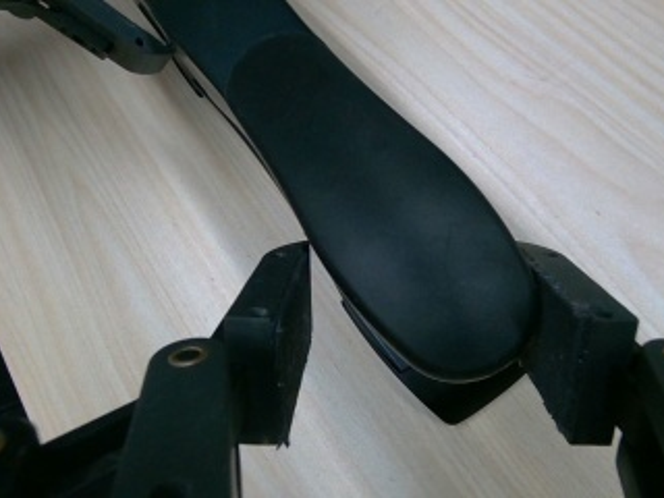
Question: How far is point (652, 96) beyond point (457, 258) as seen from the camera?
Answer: The offset in depth of point (652, 96) relative to point (457, 258) is 85 mm.

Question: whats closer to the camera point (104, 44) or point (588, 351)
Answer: Point (104, 44) and point (588, 351) differ in depth, and the closer of them is point (588, 351).

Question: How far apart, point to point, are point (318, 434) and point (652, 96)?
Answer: The estimated distance from point (652, 96) to point (318, 434) is 194 mm.

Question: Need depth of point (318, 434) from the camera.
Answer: The distance from the camera to point (318, 434) is 173 mm.

